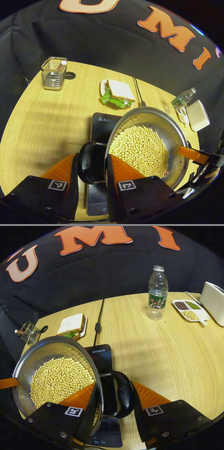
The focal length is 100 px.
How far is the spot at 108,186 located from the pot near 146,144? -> 7.6 inches
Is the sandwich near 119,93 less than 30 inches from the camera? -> yes
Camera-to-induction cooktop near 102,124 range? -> 10.3 inches
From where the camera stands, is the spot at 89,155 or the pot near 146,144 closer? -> the spot at 89,155
